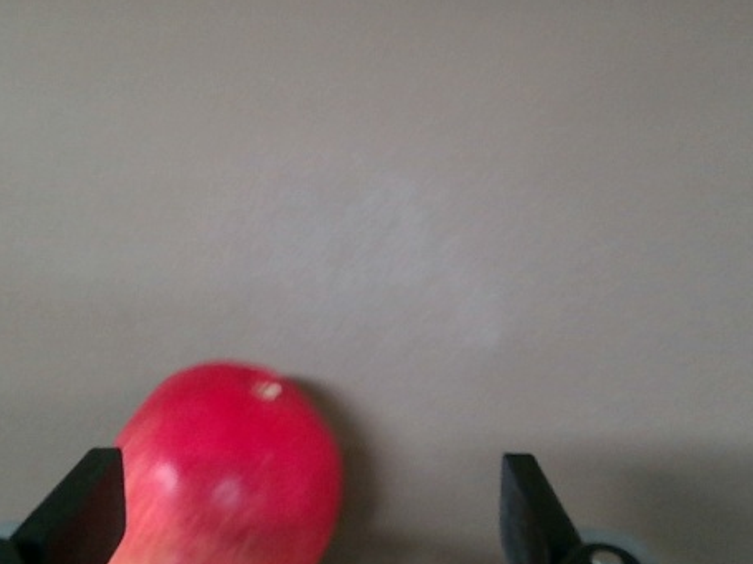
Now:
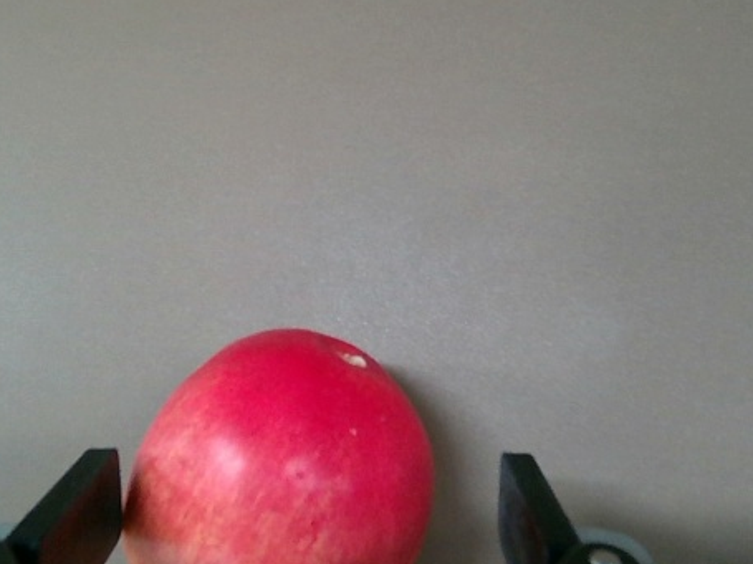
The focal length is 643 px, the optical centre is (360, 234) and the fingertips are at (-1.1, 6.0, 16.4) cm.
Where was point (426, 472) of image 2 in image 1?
[331, 475]
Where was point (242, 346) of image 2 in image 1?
[183, 386]
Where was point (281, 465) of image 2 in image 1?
[212, 490]
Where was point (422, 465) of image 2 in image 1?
[328, 470]
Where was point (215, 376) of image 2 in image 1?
[161, 417]
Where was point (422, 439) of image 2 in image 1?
[328, 447]
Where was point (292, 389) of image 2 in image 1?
[218, 425]
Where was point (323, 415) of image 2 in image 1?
[244, 445]
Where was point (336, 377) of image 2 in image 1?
[254, 411]
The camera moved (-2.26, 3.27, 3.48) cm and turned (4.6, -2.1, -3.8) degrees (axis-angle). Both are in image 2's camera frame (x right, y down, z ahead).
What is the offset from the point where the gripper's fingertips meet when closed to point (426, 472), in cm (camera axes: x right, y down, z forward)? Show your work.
Match in image 1: (331, 475)
Lens distortion: small
Without the rotation = (331, 475) rotated by (-4.6, 2.1, 3.8) degrees = (336, 534)
Parallax in x = 336 − 426 = -90 px
Pixels from centre = 336 − 360 = -24 px
Depth = (focal length × move right − pixels from centre × move ahead) / parallax = (643 × (-2.26) − (-24) × 3.48) / (-90) = (-1453.18 − (-83.52)) / (-90) = -1369.66 / (-90) = 15.2 cm
Right of the camera = (x − centre x) × depth / focal length = (426 − 360) × 15.2 / 643 = 1.6 cm
Down from the camera = (y − centre y) × depth / focal length = (472 − 234) × 15.2 / 643 = 5.6 cm
From the fingertips = (right, down, depth) − fingertips = (1.6, 5.6, 15.2) − (-1.1, 6.0, 16.4) = (2.7, -0.4, -1.2) cm
Is that point where the fingertips would close? maybe
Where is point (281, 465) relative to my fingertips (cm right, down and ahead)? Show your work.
Match in image 1: (212, 490)
Lens distortion: small
Without the rotation = (212, 490) rotated by (-4.6, 2.1, 3.8) degrees = (213, 539)
Parallax in y = 539 − 465 = 74 px
Pixels from centre = 539 − 234 = 305 px
Depth = (focal length × move down − pixels from centre × move ahead) / parallax = (643 × 3.27 − 305 × 3.48) / 74 = (2102.61 − 1061.4) / 74 = 1041.21 / 74 = 14.1 cm
Right of the camera = (x − centre x) × depth / focal length = (281 − 360) × 14.1 / 643 = -1.7 cm
Down from the camera = (y − centre y) × depth / focal length = (465 − 234) × 14.1 / 643 = 5.1 cm
From the fingertips = (right, down, depth) − fingertips = (-1.7, 5.1, 14.1) − (-1.1, 6.0, 16.4) = (-0.6, -0.9, -2.3) cm
Is that point where the fingertips would close? maybe
